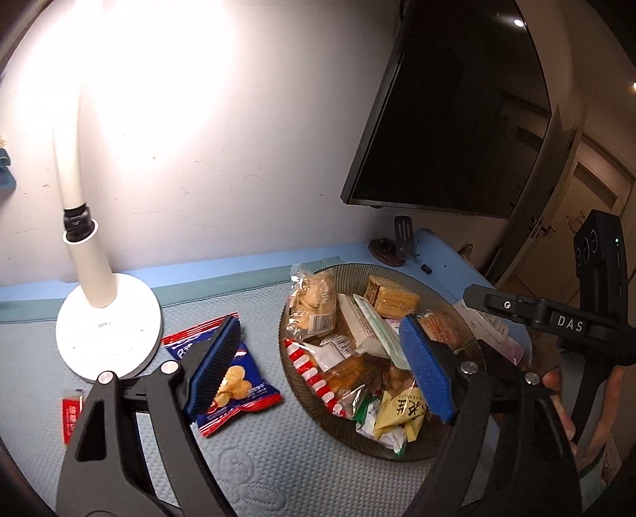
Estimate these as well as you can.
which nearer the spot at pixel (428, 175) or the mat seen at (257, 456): The mat seen at (257, 456)
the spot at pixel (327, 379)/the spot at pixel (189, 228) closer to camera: The spot at pixel (327, 379)
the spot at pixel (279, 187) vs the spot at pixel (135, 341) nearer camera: The spot at pixel (135, 341)
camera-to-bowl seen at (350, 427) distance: 186 mm
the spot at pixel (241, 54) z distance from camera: 201 mm
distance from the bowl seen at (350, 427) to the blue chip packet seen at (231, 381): 119 mm
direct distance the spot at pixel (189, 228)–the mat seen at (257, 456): 298 mm
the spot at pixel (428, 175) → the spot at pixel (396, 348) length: 255 mm
